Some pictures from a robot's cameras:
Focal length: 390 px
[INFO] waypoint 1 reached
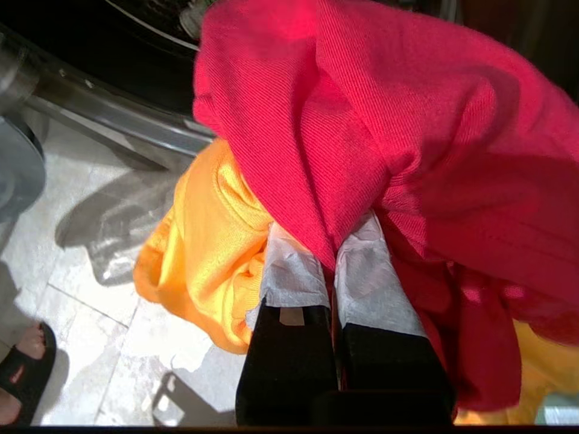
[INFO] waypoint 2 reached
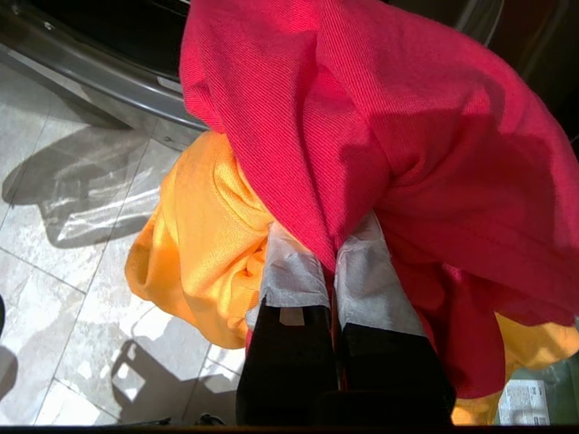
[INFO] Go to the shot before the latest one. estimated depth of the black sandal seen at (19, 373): 0.96 metres
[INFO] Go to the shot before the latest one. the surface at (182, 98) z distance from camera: 0.53 metres
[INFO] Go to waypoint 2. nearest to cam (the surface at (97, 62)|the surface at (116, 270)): the surface at (97, 62)
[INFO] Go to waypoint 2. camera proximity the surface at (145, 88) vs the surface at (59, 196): the surface at (145, 88)
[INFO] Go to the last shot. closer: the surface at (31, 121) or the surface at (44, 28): the surface at (44, 28)
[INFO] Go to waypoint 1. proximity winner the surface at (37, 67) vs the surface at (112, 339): the surface at (37, 67)
